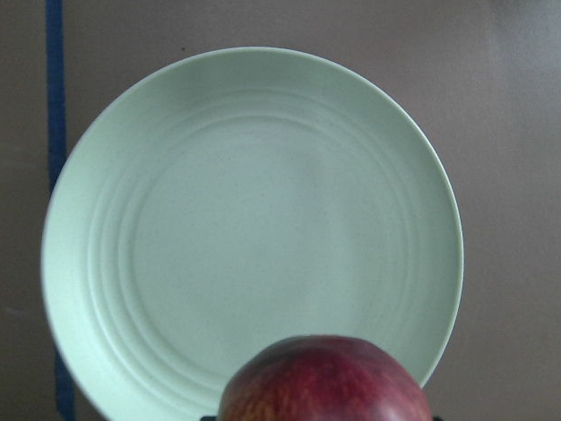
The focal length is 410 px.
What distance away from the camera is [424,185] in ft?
0.82

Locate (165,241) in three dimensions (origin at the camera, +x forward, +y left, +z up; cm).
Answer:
(24.2, 6.7, -1.8)

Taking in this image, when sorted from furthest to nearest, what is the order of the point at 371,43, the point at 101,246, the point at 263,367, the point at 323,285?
the point at 371,43
the point at 323,285
the point at 101,246
the point at 263,367

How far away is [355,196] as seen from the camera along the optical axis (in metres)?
0.26

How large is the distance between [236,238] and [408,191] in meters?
0.11

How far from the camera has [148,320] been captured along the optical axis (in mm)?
235

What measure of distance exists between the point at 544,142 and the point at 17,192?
13.54 inches

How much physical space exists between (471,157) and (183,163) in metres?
0.19

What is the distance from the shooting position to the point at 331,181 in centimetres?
26.0

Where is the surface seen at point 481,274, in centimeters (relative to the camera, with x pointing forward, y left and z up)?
(27.4, -13.3, -4.2)

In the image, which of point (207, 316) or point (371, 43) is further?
point (371, 43)

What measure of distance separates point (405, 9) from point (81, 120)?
0.745 feet

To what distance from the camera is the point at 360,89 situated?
9.78 inches

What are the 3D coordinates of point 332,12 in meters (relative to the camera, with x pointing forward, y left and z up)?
(0.279, -0.035, 0.134)

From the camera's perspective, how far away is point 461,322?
10.55 inches

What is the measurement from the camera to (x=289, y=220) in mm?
254

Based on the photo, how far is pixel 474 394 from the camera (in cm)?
26.4

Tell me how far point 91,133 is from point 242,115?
0.09 meters

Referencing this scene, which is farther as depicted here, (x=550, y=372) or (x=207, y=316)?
(x=550, y=372)

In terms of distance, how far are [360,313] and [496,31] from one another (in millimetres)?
223

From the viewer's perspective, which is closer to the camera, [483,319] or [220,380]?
[220,380]

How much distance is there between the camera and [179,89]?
0.24 meters

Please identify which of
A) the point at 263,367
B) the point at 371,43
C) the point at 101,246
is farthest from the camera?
the point at 371,43
